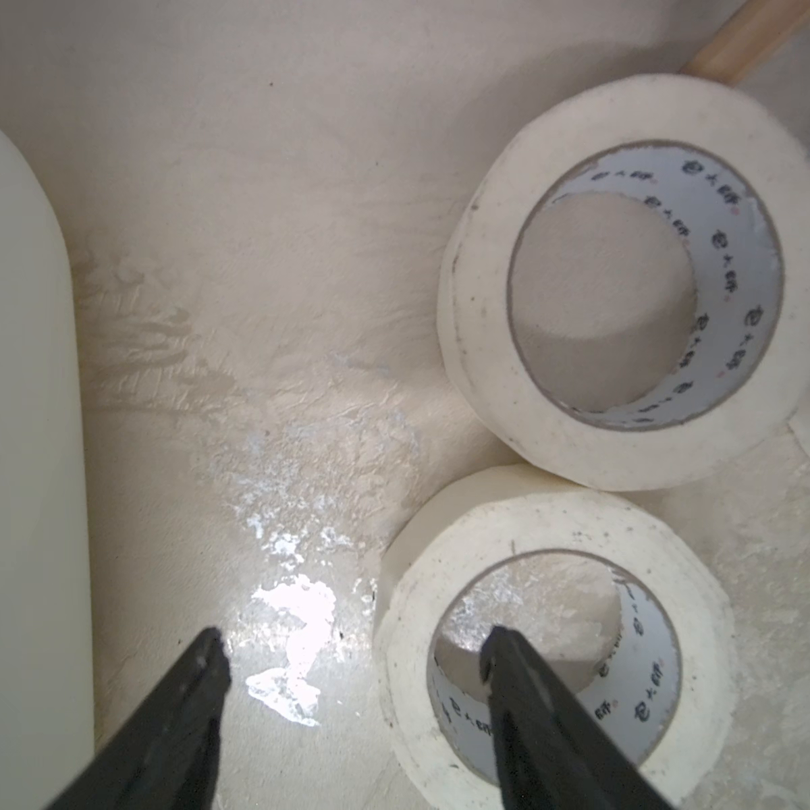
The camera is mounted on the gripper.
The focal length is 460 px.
Q1. How far is the art tape roll at column 675, row 142 from the end of the gripper fingers? (in metres) Answer in JSON.
A1. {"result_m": 0.158}

